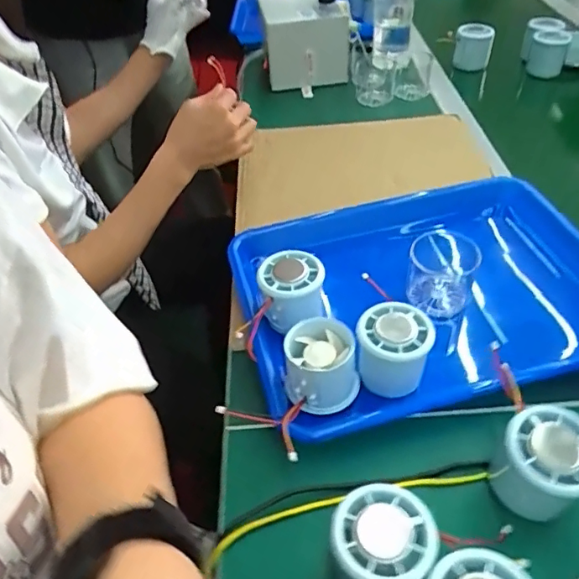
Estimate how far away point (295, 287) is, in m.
0.438
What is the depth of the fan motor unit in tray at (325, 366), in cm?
41.2
